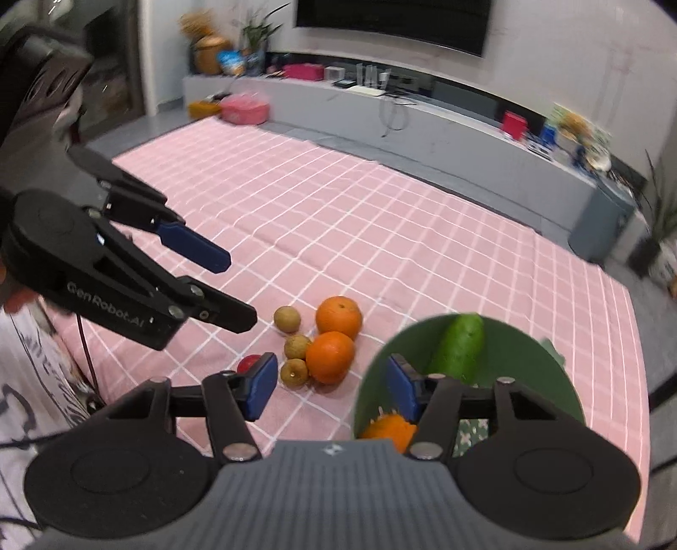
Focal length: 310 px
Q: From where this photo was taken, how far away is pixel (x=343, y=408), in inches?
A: That's 10.3 inches.
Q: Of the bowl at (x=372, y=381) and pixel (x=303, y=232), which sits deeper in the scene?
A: Pixel (x=303, y=232) sits farther back.
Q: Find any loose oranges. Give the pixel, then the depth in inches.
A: (x=330, y=356), 10.1 inches
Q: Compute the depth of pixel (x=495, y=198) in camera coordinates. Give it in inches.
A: About 57.6 inches from the camera.
